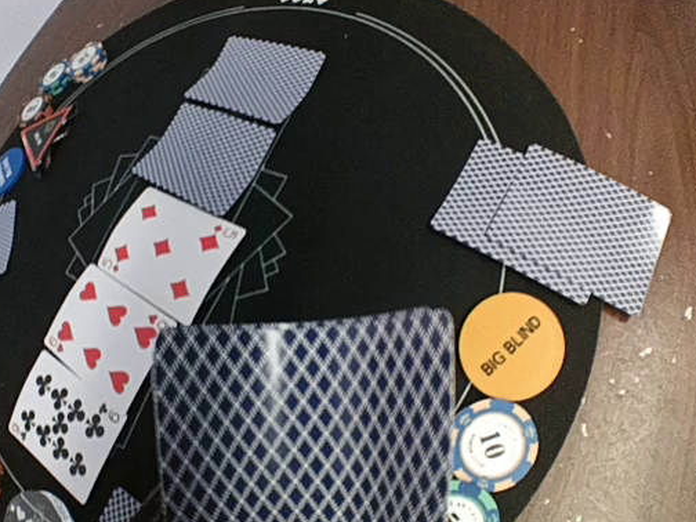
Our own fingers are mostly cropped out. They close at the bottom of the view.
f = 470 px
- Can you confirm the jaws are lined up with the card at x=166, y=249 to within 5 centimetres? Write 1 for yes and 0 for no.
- 0
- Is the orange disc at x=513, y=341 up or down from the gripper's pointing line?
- Down
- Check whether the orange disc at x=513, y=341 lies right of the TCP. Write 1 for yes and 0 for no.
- 1
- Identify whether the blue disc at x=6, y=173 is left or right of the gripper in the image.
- Left
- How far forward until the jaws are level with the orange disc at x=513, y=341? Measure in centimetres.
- Around 9.3 centimetres
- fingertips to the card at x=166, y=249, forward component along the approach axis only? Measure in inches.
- Around 7.0 inches
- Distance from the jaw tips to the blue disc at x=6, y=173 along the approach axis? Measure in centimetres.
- Around 28.8 centimetres
